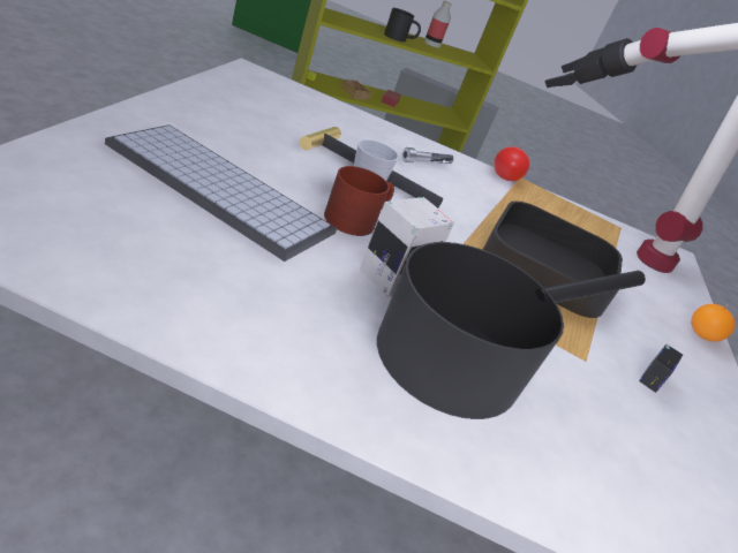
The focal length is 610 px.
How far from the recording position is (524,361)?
0.655 m

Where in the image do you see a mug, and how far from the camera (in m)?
(356, 204), 0.922 m

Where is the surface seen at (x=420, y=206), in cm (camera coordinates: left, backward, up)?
(-7.1, -83.9, 9.7)

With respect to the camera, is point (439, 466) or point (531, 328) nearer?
point (439, 466)

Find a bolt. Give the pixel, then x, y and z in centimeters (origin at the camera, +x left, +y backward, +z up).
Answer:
[424,157], at (-11.7, -127.0, 25.1)

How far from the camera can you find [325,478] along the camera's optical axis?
1323 mm

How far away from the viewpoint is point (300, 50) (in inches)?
80.82

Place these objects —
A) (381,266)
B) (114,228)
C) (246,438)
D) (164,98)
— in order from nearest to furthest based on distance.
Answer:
1. (114,228)
2. (381,266)
3. (164,98)
4. (246,438)

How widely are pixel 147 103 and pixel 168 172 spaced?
278mm

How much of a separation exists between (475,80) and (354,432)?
1.807 meters

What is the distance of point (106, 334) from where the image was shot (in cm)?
63.0

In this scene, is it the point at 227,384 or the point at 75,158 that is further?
the point at 75,158

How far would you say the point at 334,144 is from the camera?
1.168m

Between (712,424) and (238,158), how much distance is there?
2.752 feet

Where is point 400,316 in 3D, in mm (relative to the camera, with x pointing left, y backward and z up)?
(-36, -694, -46)

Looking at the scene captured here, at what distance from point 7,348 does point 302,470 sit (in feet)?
2.304

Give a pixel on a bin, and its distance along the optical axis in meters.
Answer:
[555, 251], 1.137 meters

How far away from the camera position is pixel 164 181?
89.5 cm

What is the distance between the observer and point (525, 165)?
1.325 meters

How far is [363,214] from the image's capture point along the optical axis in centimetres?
93.4

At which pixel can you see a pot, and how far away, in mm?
[483,311], 835 mm
